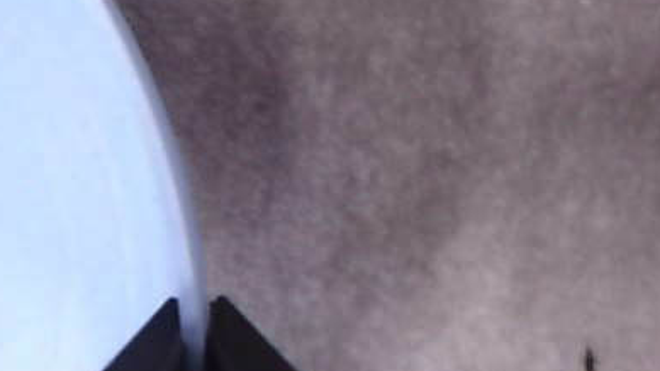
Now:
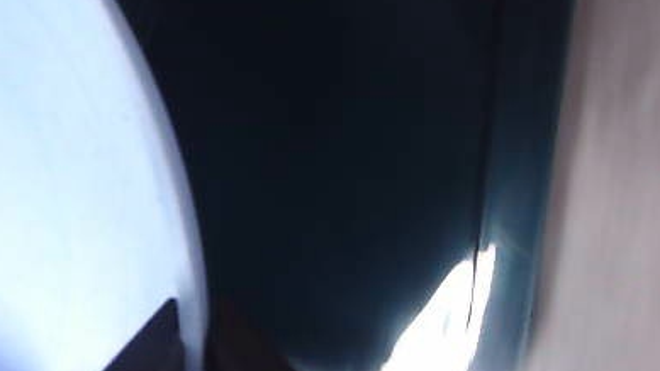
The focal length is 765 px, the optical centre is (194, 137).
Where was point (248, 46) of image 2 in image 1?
out of view
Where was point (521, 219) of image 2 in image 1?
out of view
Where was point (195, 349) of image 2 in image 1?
on the gripper
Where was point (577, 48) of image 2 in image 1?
out of view
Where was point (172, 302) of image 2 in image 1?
on the gripper
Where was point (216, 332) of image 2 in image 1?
on the gripper
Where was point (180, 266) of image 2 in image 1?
moved
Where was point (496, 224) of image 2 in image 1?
out of view
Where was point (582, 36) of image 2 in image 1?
out of view
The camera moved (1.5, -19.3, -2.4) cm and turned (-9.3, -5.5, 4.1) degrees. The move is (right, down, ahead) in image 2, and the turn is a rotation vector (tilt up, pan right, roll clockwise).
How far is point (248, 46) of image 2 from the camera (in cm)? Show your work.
Same point in image 1: out of view, so can't triangulate
Estimated depth ~ 18.2 cm
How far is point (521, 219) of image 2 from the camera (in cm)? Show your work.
Same point in image 1: out of view, so can't triangulate
Estimated depth ~ 15.6 cm
